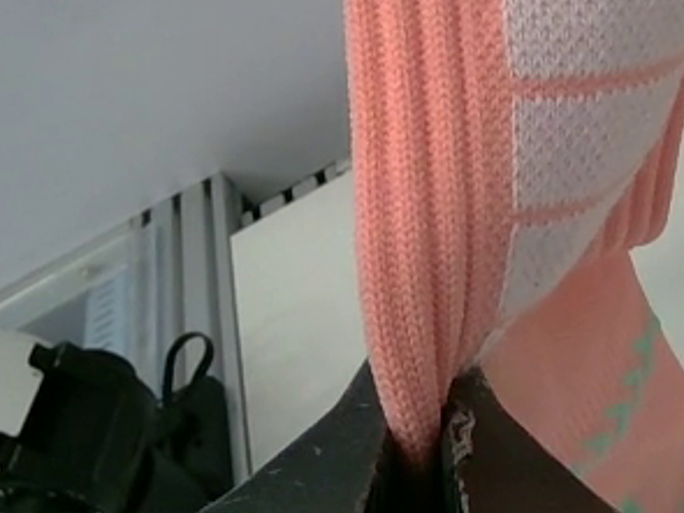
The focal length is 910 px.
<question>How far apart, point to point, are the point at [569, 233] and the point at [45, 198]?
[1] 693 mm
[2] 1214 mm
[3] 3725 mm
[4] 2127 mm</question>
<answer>[1] 693 mm</answer>
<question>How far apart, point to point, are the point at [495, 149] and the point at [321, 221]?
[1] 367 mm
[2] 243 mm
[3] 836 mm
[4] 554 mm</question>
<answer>[4] 554 mm</answer>
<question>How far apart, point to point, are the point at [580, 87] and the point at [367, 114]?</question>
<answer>25 mm.</answer>
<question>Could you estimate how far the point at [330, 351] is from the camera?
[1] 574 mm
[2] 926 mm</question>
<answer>[1] 574 mm</answer>
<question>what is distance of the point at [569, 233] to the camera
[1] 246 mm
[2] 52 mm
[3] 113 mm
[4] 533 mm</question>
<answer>[3] 113 mm</answer>
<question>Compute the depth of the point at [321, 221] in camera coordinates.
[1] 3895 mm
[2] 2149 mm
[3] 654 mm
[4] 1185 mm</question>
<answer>[3] 654 mm</answer>
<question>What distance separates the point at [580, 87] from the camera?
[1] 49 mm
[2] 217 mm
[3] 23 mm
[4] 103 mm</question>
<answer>[4] 103 mm</answer>
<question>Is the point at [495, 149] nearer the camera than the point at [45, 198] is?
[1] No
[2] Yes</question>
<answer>[2] Yes</answer>
